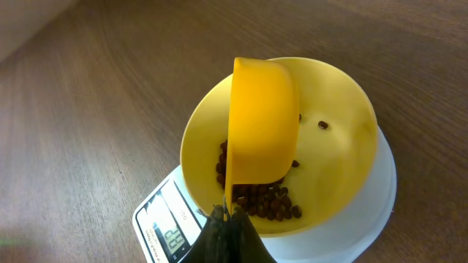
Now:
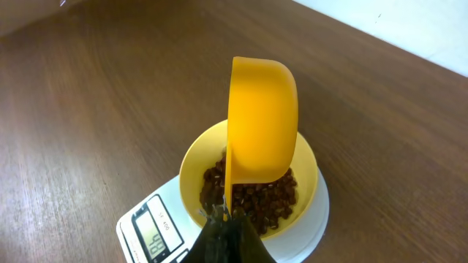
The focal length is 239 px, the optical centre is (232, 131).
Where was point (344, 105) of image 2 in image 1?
[401, 33]
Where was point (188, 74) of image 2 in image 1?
[196, 38]
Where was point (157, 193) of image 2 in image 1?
[170, 178]
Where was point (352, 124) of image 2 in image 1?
[417, 56]
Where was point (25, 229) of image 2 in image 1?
[52, 227]
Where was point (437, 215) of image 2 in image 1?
out of view
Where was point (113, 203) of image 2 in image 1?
[130, 193]
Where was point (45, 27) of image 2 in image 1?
[58, 25]
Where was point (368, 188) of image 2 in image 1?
[454, 140]
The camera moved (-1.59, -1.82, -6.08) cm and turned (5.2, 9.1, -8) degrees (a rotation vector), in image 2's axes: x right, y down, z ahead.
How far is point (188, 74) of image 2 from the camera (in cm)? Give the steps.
Same point in image 1: (196, 38)
Lens distortion: small
With the camera's turn undone = (196, 38) rotated by (-5.2, -9.1, 8) degrees = (170, 53)
Disparity in y = 53 − 74 = -21 px
Pixels from centre = 53 − 131 = -78 px
Depth = (focal length × move down − pixels from centre × move ahead) ÷ disparity = (239 × (-1.82) − (-78) × (-6.08)) ÷ (-21) = (-434.98 − 474.24) ÷ (-21) = -909.22 ÷ (-21) = 43.3 cm
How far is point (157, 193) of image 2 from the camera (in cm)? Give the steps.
Same point in image 1: (170, 178)
Lens distortion: small
With the camera's turn undone = (170, 178) rotated by (-5.2, -9.1, 8) degrees = (117, 192)
Disparity in x = 117 − 157 = -40 px
Pixels from centre = 117 − 232 = -115 px
Depth = (focal length × move right − pixels from centre × move ahead) ÷ disparity = (239 × (-1.59) − (-115) × (-6.08)) ÷ (-40) = (-380.01 − 699.2) ÷ (-40) = -1079.21 ÷ (-40) = 27.0 cm
